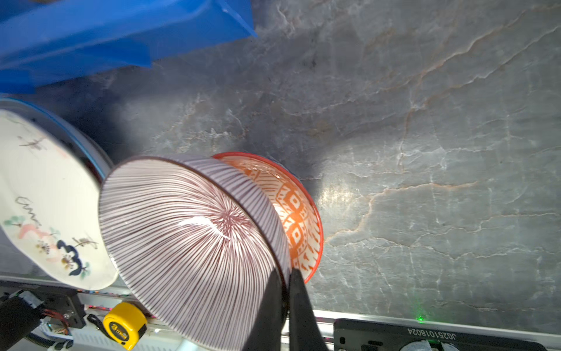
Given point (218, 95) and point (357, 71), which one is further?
point (218, 95)

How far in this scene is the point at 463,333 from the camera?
0.207 metres

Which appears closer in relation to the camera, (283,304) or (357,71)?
(283,304)

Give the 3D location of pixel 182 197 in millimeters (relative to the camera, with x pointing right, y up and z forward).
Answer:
(-67, -18, 130)

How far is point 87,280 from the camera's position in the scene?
239 millimetres

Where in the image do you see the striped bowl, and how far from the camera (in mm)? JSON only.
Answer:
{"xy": [188, 240], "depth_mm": 143}

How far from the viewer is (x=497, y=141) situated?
14.9 centimetres

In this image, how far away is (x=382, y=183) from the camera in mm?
174

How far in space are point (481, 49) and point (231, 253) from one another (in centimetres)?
22.2

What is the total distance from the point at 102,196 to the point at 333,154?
160mm

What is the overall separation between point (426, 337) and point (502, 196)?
0.156 metres

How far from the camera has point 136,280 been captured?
0.126m

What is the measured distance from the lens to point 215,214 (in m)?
0.143

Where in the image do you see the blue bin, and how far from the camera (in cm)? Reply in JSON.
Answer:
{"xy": [91, 39], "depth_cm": 9.4}

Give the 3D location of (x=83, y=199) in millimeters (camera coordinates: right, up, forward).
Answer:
(-211, -30, 208)

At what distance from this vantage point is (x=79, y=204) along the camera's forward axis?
21.2 cm

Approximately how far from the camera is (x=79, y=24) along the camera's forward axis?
3.32 inches

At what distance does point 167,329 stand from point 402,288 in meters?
0.330

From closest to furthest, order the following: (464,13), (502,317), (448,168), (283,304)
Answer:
(283,304)
(464,13)
(448,168)
(502,317)
